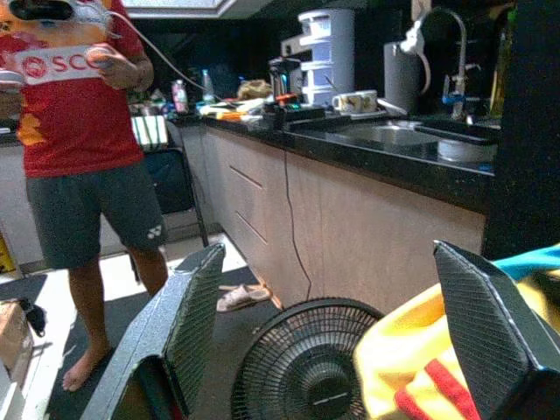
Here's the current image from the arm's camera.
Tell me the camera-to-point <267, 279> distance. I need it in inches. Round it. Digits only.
58
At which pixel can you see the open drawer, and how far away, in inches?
not in this picture
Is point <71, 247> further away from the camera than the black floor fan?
yes
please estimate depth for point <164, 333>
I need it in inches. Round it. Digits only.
3
